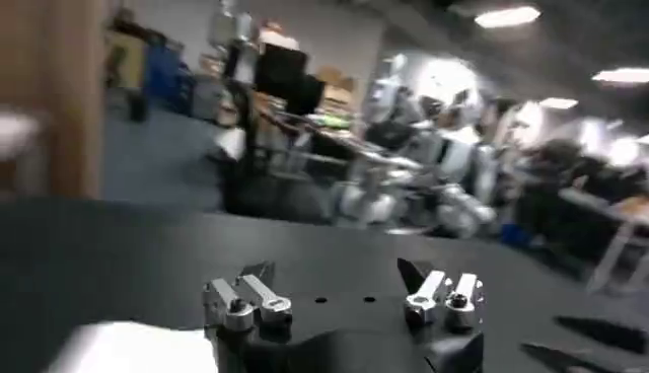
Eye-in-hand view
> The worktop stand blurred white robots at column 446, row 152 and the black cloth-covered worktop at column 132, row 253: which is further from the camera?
Of the worktop stand blurred white robots at column 446, row 152 and the black cloth-covered worktop at column 132, row 253, the camera is farther from the worktop stand blurred white robots.
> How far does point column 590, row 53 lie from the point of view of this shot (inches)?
Point column 590, row 53 has a depth from the camera of 212.9 inches.
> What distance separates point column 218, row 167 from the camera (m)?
The camera sees point column 218, row 167 at a depth of 3.696 meters.
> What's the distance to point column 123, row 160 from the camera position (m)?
The estimated depth of point column 123, row 160 from the camera is 3.168 meters.
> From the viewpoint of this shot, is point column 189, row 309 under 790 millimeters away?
yes
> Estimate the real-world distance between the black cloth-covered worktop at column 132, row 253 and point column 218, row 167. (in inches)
The estimated distance from point column 218, row 167 to the black cloth-covered worktop at column 132, row 253 is 134.8 inches.
